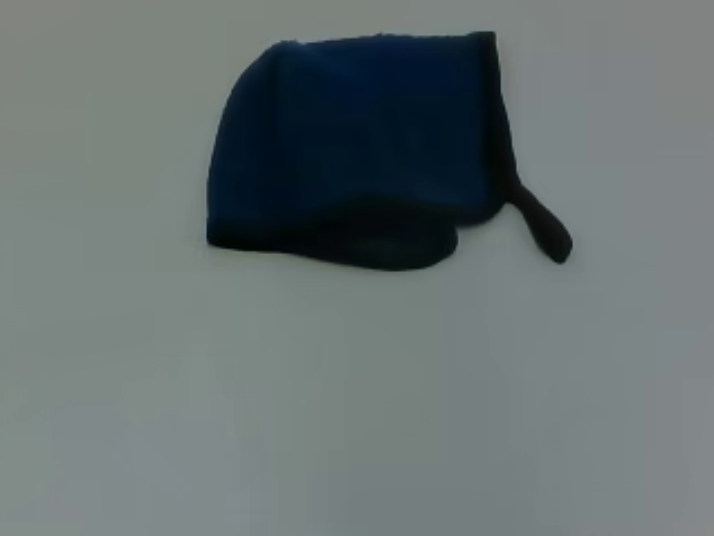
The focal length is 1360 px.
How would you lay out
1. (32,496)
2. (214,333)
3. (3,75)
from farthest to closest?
(3,75)
(214,333)
(32,496)

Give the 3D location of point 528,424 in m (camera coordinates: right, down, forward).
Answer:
(0.068, 0.063, 0.552)

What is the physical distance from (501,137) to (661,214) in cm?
7.7

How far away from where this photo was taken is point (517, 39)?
67.7 cm

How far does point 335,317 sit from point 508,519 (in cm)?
11.2

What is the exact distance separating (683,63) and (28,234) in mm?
318

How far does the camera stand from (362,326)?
573 millimetres

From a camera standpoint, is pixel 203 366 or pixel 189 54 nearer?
pixel 203 366

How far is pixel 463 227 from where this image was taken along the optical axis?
60.6 cm

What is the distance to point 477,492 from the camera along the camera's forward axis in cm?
53.2

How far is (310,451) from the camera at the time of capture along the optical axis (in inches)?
21.13

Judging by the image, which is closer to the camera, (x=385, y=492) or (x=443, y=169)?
(x=385, y=492)

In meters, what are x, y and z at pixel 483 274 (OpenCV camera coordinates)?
(0.054, 0.003, 0.594)

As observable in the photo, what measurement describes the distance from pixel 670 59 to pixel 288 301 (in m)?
0.229

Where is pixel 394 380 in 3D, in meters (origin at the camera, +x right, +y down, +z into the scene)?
(0.015, 0.046, 0.559)

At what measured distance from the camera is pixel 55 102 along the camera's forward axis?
0.633 meters

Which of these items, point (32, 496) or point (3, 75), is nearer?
point (32, 496)

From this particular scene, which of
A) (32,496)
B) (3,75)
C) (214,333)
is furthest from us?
(3,75)

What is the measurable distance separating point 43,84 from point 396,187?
0.576ft

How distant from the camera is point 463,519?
52.5 centimetres

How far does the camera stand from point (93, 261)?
1.909ft

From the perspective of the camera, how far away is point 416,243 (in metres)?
0.596

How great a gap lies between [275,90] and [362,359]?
0.477 ft
